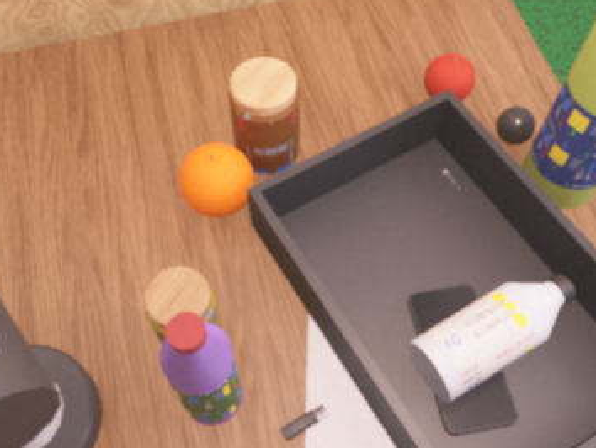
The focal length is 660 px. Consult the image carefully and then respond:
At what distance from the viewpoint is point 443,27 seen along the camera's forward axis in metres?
0.90

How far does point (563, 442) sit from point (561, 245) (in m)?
0.19

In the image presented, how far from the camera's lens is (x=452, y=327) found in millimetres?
613

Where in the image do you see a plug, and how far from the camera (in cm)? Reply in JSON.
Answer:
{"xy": [303, 423], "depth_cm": 62.9}

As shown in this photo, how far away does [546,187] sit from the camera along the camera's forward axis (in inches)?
29.22

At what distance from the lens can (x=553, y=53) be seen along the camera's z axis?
208.2 centimetres

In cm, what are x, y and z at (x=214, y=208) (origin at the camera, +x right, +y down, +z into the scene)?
(-8.9, -1.7, 70.6)

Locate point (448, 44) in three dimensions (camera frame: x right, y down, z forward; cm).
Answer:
(20.0, -23.7, 88.7)

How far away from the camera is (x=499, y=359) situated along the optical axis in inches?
23.82

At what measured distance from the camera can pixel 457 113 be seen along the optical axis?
2.429 ft

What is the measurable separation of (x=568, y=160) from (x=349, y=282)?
0.849ft

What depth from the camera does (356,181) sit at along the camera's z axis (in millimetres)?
775

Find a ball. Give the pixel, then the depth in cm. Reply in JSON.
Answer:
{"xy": [516, 125], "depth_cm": 76.9}

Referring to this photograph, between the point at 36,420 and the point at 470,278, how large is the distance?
0.45m

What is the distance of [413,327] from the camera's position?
26.96 inches
